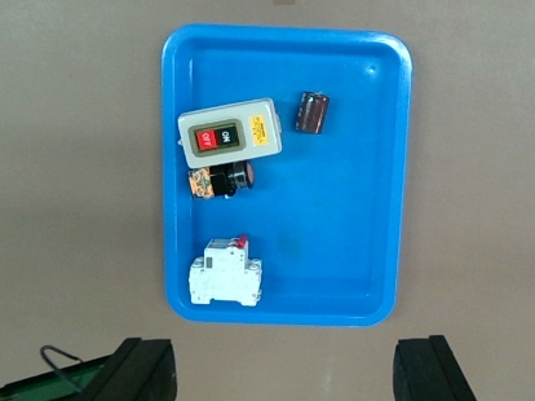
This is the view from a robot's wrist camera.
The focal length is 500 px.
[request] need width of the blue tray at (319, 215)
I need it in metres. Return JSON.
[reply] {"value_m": 0.262}
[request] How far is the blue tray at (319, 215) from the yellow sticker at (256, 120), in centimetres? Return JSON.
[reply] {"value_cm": 14.2}
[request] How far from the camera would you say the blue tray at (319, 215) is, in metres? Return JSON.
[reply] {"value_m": 0.587}
